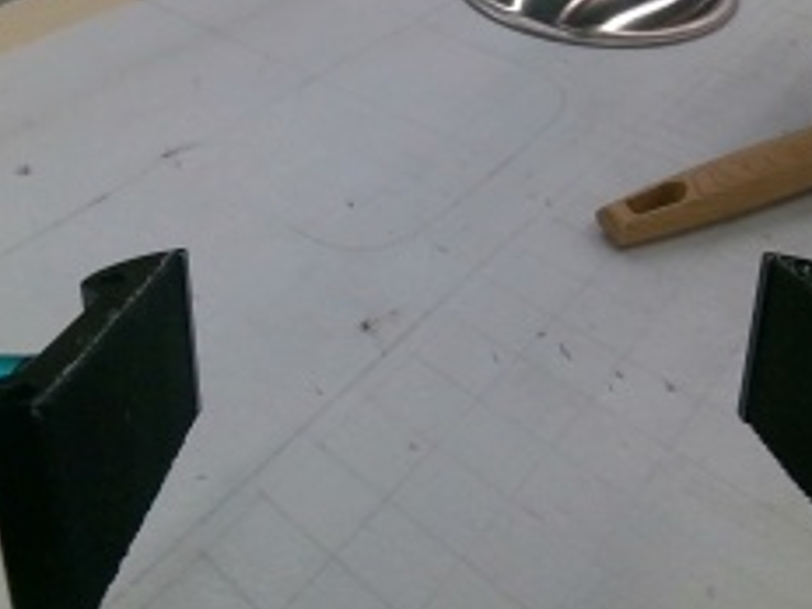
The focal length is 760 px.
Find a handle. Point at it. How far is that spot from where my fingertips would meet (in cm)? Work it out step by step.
Where the fingertips would meet: pixel (464, 302), depth ≈ 11.2 cm
Handle: pixel (785, 166), depth ≈ 26.4 cm
Ahead = object depth - fingertip depth = 26.4 - 11.2 = 15.2 cm
Right of the fingertips ≈ 12.7 cm
Down from the fingertips ≈ -3.9 cm
Straight-line distance = √(ahead² + right² + down²) = √(15.2² + 12.7² + (-3.9)²) = 20.2 cm
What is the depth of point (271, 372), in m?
0.22
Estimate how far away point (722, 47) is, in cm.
36.7
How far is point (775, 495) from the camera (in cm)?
18.8
